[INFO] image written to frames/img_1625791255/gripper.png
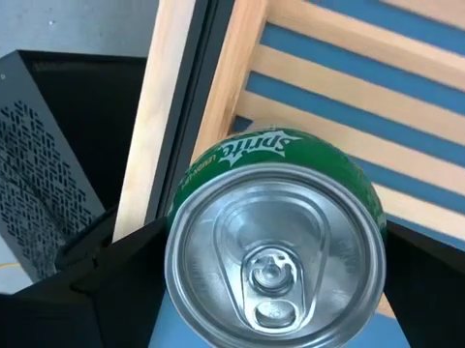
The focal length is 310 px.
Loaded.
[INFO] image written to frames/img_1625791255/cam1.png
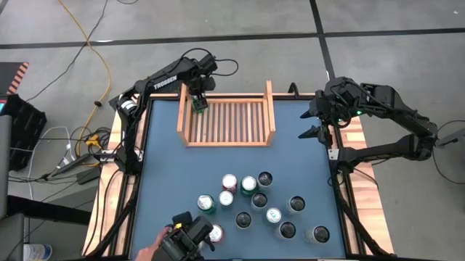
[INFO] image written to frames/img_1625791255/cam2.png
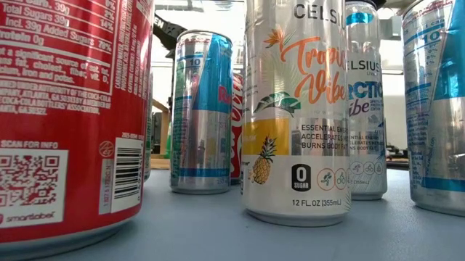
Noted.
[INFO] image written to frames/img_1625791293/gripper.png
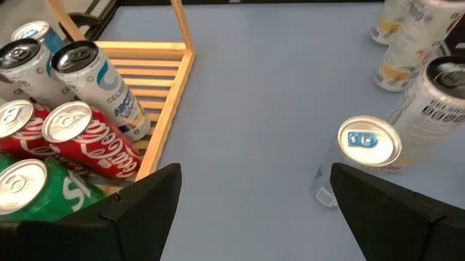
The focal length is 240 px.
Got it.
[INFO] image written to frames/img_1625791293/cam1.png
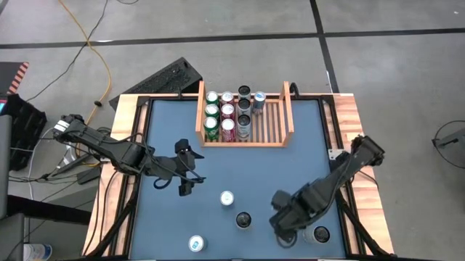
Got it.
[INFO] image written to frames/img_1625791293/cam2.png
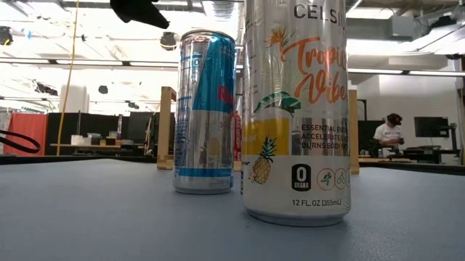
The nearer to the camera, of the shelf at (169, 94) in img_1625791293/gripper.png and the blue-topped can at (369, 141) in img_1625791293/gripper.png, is the blue-topped can.
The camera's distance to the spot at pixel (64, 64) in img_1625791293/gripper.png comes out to 250 millimeters.
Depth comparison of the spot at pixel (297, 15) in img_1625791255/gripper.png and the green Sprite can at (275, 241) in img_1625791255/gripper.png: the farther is the spot at pixel (297, 15) in img_1625791255/gripper.png.
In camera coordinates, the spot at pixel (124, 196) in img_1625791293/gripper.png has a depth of 71 millimeters.
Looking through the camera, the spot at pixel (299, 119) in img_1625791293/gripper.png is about 377 millimeters away.
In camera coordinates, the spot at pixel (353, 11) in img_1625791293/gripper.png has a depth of 519 millimeters.
